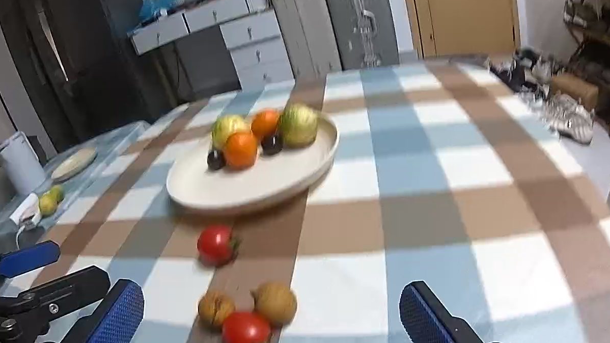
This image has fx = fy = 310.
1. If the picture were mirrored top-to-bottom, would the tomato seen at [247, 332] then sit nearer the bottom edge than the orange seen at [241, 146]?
No.
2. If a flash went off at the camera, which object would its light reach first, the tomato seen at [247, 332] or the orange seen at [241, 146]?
The tomato.
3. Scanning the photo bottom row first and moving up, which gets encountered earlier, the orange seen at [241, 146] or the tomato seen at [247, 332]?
The tomato.
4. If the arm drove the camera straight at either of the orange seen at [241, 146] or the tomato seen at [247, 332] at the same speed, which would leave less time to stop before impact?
The tomato.
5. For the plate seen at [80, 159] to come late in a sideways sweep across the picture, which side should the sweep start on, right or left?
Right.
